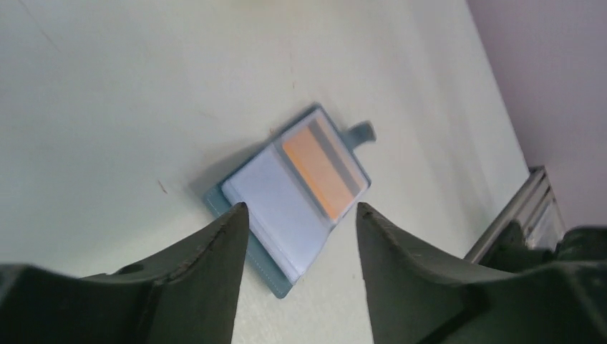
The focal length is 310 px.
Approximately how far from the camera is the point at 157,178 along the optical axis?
0.709 feet

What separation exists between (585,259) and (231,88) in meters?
0.432

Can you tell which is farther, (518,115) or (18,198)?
(518,115)

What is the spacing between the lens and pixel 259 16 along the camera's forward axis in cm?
29.3

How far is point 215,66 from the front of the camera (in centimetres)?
25.7

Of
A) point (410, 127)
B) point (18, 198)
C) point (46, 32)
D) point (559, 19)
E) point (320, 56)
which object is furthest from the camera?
point (559, 19)

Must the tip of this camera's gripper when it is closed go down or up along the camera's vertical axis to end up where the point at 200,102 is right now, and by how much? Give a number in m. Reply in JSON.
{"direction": "up", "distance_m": 0.074}

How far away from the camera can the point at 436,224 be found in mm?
396

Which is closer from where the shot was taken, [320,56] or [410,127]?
[320,56]

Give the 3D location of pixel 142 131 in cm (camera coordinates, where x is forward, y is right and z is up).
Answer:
(21.6, -11.5, 2.9)

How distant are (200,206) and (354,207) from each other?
0.509 ft

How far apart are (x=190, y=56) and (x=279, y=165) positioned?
0.114 m

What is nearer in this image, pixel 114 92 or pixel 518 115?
pixel 114 92

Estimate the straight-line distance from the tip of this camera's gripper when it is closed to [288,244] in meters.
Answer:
0.104

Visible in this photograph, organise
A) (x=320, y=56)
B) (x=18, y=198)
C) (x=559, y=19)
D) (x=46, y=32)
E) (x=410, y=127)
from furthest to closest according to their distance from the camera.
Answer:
(x=559, y=19) > (x=410, y=127) > (x=320, y=56) > (x=46, y=32) > (x=18, y=198)

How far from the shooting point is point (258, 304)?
0.795ft

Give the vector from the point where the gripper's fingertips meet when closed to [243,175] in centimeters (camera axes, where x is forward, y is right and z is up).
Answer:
(8.6, -4.5, 1.6)

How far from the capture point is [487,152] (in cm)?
51.5

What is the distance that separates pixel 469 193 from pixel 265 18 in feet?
1.222

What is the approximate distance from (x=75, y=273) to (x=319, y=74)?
0.265 meters

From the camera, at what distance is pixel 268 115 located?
0.278 m

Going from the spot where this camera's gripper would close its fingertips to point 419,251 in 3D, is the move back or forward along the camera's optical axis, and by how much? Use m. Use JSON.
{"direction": "back", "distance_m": 0.063}

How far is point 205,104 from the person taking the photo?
9.70 inches

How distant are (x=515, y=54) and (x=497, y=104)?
0.411 ft

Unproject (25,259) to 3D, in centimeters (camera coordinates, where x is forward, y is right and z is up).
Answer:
(17.0, -15.6, -4.8)

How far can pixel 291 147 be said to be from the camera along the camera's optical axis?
0.273 metres

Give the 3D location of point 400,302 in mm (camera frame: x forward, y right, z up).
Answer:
(81, 25, -34)
